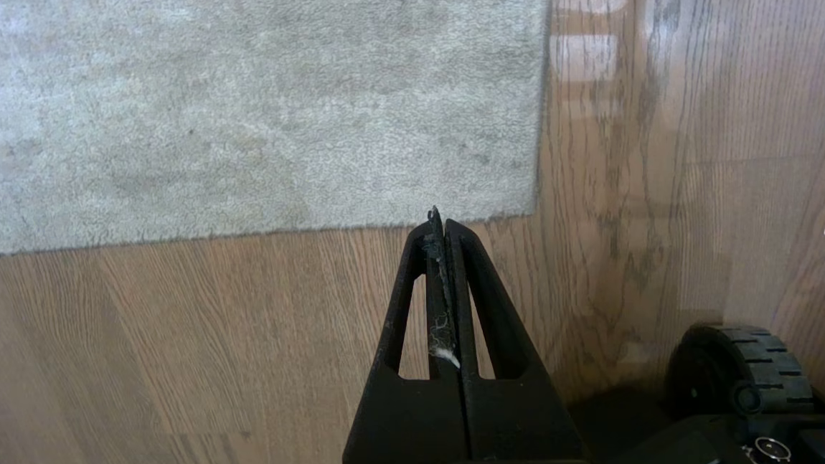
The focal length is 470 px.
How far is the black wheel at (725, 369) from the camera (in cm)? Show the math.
Real span: about 13.3 cm
Edge pixels: (667, 371), (801, 367)
Span in pixels = sqrt((801 - 667)^2 + (371 - 367)^2) = 134 px
Depth = focal length * real span / span in pixels = 470 * 13.3 / 134 = 46.6 cm
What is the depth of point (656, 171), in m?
0.47
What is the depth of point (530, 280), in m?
0.52
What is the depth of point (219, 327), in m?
0.56
